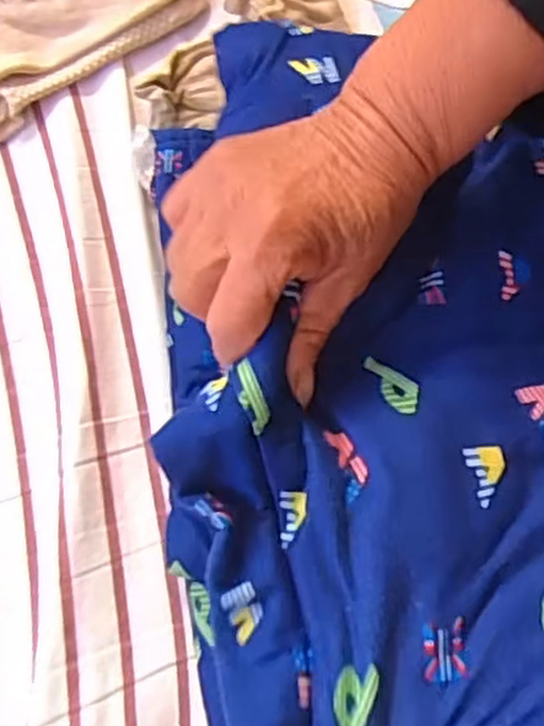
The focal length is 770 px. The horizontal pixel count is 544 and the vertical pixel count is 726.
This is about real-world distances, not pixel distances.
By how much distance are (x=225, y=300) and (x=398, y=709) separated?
148mm

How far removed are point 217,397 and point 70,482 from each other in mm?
129

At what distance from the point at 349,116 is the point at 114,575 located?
0.750ft

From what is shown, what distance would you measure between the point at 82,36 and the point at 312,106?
0.577 feet

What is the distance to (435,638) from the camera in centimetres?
28.0

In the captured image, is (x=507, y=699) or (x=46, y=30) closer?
(x=507, y=699)

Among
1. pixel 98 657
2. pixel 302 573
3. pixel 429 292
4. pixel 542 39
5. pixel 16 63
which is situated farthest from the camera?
pixel 16 63

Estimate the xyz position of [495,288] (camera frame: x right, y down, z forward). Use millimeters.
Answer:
(93, -32, 321)

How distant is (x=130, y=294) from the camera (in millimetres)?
399

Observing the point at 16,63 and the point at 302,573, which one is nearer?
the point at 302,573

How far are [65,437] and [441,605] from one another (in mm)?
186

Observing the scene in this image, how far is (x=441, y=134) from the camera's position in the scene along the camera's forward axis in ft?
0.87

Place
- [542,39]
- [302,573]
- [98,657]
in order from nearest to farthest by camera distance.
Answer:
[542,39]
[302,573]
[98,657]

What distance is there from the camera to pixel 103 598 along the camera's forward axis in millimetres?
356

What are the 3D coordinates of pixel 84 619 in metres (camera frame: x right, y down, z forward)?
(-0.083, 0.111, 0.351)

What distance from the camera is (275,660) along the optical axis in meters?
0.28

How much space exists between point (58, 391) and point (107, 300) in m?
0.05

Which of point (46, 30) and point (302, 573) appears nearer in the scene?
point (302, 573)

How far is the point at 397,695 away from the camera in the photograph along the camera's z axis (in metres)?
0.27

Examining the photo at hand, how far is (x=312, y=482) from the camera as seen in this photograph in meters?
0.28

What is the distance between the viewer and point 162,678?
354 millimetres

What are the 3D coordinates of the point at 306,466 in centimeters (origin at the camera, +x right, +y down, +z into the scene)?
(1.2, 3.5, 27.6)

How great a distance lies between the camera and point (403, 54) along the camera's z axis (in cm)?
26.0
